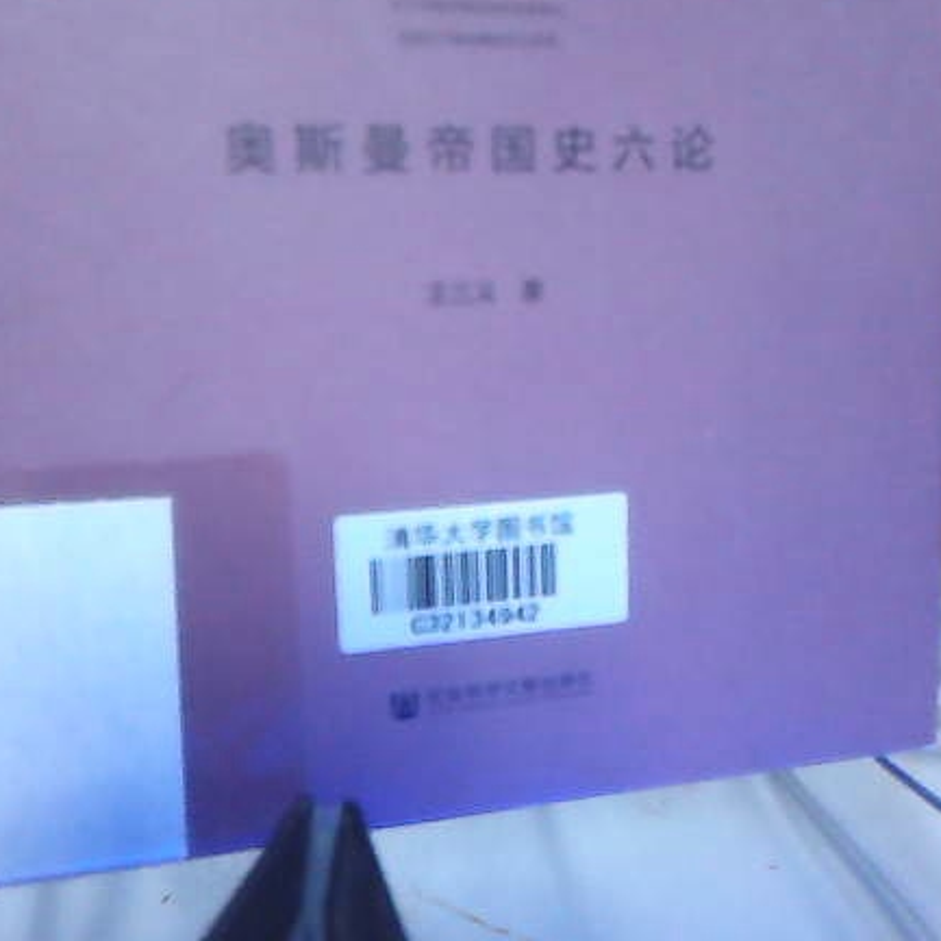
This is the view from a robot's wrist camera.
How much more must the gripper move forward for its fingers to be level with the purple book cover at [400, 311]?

The purple book cover: 0.052 m.

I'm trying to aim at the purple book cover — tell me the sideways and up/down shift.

0.006 m right and 0.031 m up in the gripper frame.

